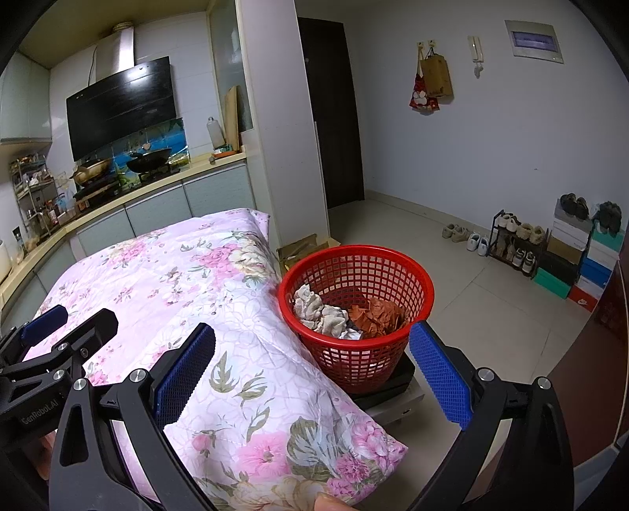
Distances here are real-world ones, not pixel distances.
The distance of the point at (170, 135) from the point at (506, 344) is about 2.420 m.
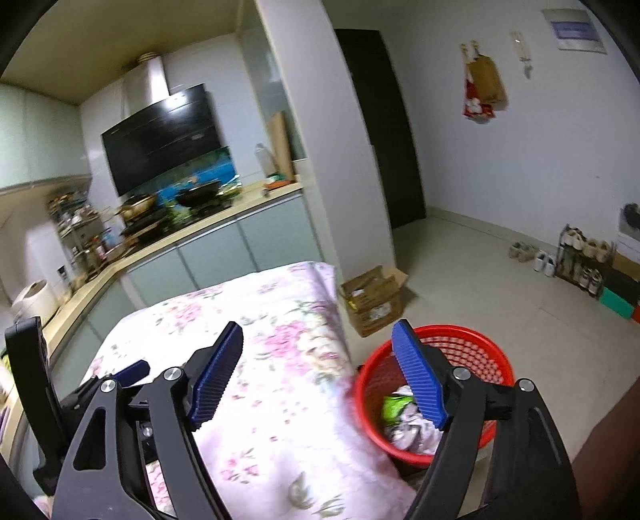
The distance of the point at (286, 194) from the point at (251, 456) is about 1.229 m.
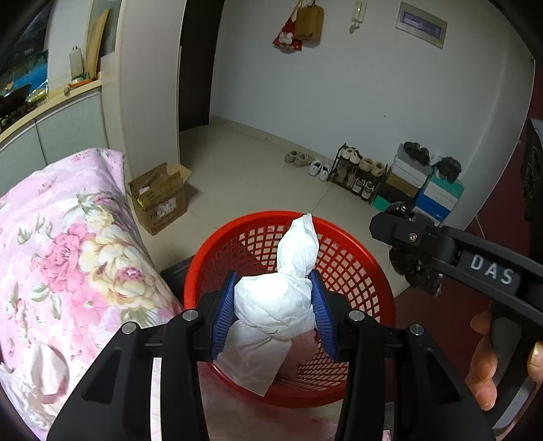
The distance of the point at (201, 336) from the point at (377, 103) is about 1.754 m.
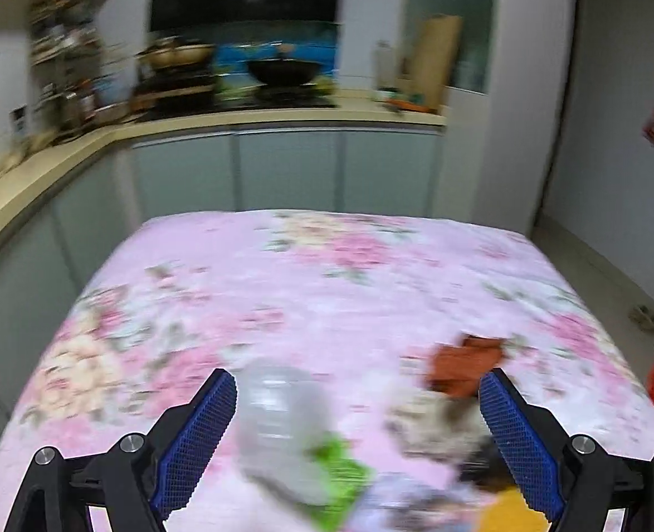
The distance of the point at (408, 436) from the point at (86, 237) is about 0.955 m.
